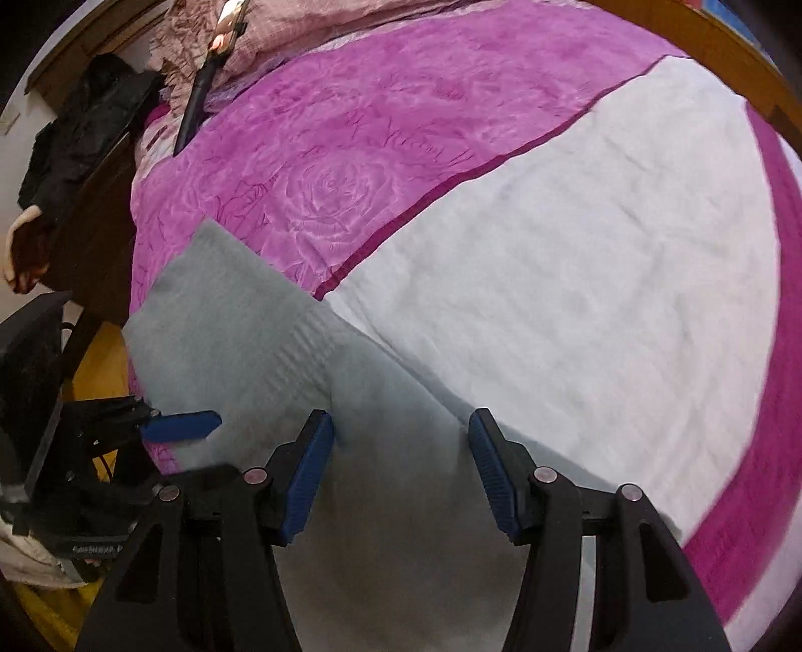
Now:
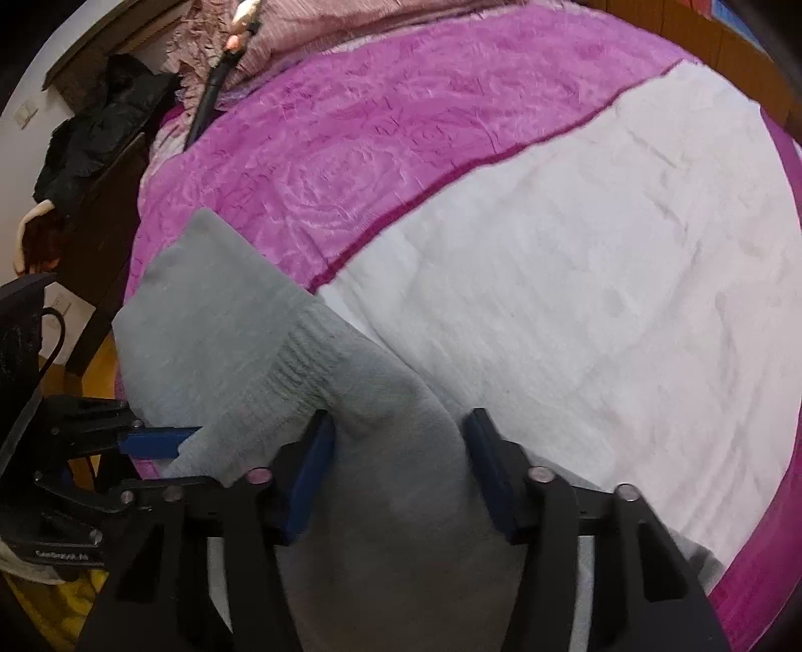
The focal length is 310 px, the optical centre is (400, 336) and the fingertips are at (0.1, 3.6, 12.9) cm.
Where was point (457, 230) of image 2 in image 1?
[444, 242]
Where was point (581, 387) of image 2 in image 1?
[550, 376]
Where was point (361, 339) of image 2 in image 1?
[360, 338]
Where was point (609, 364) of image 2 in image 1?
[575, 357]
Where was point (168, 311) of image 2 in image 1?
[180, 318]
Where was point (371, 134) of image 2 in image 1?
[363, 145]
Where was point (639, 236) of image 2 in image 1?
[606, 243]
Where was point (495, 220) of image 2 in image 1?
[477, 232]
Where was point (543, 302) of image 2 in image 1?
[518, 305]
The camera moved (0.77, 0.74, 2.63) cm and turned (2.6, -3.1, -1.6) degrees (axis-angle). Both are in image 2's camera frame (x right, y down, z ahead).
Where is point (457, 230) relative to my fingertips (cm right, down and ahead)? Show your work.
In image 1: (444, 242)
Lens distortion: small
With the camera's turn undone = (444, 242) rotated by (-2.6, 3.1, 1.6) degrees = (463, 258)
Parallax in y = 258 − 230 = 28 px
Pixels from centre = 258 − 336 = -78 px
Depth = (focal length × move down − pixels from centre × move ahead) ÷ parallax = (310 × 0.74 − (-78) × 2.63) ÷ 28 = (229.4 − (-205.14)) ÷ 28 = 434.54 ÷ 28 = 15.5 cm
Right of the camera ≈ 3.0 cm
Down from the camera ≈ -5.6 cm
Offset = (right, down, depth) − fingertips = (3.0, -5.6, 15.5) − (0.1, 3.6, 12.9) = (2.9, -9.2, 2.6) cm
Between the fingers? no
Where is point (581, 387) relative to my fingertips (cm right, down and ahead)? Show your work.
In image 1: (550, 376)
Lens distortion: too large to triangulate
Estimated depth ≈ 11.1 cm
Right of the camera ≈ 7.5 cm
Down from the camera ≈ 2.1 cm
Offset = (right, down, depth) − fingertips = (7.5, 2.1, 11.1) − (0.1, 3.6, 12.9) = (7.4, -1.5, -1.8) cm
Between the fingers? no
